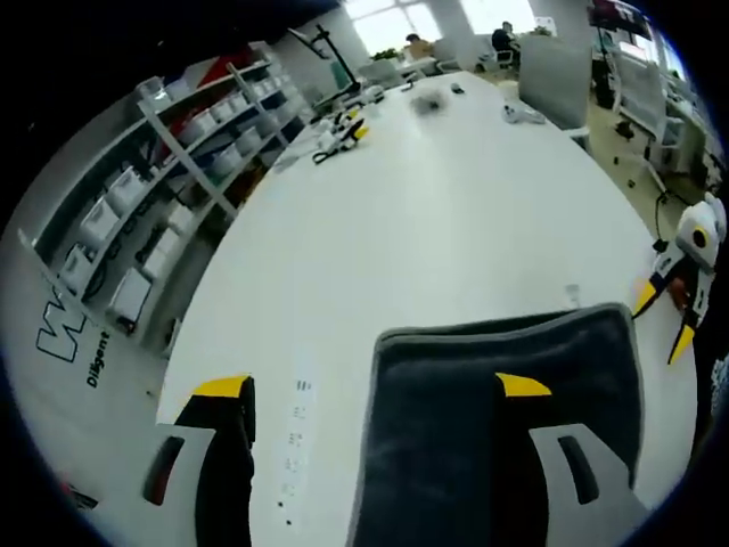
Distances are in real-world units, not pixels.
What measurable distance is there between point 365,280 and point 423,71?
3.186m

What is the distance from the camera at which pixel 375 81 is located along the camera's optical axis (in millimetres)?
2125

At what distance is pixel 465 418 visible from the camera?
0.667ft

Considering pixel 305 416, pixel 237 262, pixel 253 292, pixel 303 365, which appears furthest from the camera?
pixel 237 262

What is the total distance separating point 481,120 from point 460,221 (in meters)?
0.449

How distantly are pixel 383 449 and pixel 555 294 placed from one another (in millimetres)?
276

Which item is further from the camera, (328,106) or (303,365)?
(328,106)

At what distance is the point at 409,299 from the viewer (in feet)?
1.088

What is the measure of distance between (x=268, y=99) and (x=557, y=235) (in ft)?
14.788

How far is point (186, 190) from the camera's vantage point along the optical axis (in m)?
2.032

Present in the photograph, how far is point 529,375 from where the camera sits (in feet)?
0.636

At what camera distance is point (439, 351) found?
257mm

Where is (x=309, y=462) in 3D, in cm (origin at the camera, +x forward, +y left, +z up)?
(24.1, 7.9, -25.1)

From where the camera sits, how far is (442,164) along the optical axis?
0.488 meters

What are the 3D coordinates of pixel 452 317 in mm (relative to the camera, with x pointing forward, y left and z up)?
(288, -106, -56)

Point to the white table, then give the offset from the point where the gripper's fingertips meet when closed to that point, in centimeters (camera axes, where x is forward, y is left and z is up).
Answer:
(455, 228), offset (24.3, -14.2, 12.2)

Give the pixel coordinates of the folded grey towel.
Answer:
(502, 422)

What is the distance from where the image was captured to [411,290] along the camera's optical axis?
1.111 feet

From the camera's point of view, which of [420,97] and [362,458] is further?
[420,97]
